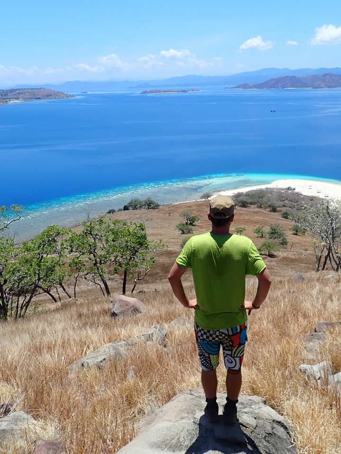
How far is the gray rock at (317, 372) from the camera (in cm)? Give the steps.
Edges: (299, 370), (332, 370)
Physical size ≈ 37.0 cm
Size in pixels = 332 - 299 = 33 px
Focal length ≈ 360 px
Distance from the camera = focal length * physical size / size in pixels = 360 * 37.0 / 33 = 403.6 cm
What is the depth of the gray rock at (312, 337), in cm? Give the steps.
Edges: (302, 338), (325, 336)
Physical size ≈ 37.5 cm
Size in pixels = sqrt((325 - 302)^2 + (338 - 336)^2) = 23 px
Distance from the camera = focal length * physical size / size in pixels = 360 * 37.5 / 23 = 587.0 cm
